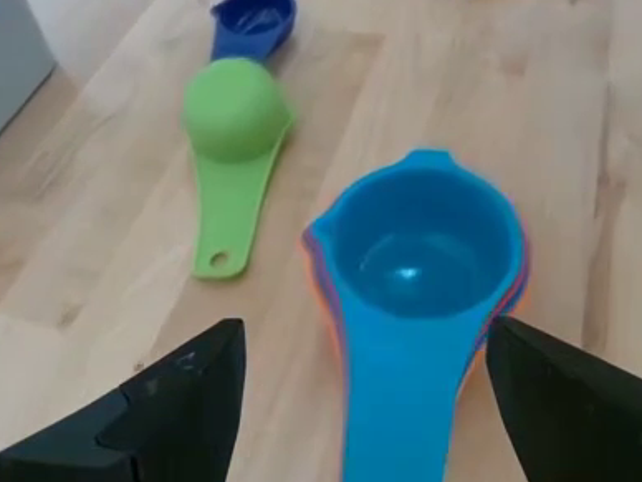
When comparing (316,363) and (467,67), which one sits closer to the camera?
(316,363)

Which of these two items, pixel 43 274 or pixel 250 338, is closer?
pixel 250 338

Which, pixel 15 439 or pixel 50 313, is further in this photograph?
pixel 50 313

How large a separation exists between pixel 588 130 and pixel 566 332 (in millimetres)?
127

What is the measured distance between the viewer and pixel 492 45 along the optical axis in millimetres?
349

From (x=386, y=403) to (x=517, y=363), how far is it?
0.085 metres

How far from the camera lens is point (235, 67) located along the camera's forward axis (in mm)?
308

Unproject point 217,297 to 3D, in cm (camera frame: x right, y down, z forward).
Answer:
(-5.2, 2.8, 26.9)

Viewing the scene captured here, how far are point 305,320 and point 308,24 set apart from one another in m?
0.231

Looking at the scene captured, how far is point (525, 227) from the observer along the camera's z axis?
27.0cm

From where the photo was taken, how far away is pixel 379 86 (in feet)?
1.116

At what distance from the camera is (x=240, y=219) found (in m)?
0.291

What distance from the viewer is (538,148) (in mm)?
298

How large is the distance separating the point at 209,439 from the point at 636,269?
23.7cm

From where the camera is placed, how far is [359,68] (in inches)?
13.88

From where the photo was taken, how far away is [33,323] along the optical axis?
273mm

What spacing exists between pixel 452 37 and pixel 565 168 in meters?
0.127

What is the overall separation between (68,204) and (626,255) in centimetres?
30.3

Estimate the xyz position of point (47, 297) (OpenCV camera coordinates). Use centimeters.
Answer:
(-14.5, 3.0, 28.1)

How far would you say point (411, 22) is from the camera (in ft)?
1.222

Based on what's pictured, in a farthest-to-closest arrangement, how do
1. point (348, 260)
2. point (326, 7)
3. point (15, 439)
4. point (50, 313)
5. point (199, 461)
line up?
point (326, 7) > point (50, 313) > point (15, 439) > point (348, 260) > point (199, 461)

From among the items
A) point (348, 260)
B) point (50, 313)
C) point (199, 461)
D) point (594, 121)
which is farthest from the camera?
point (594, 121)

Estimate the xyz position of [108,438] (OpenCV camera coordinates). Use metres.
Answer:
(-0.025, 0.023, 0.061)
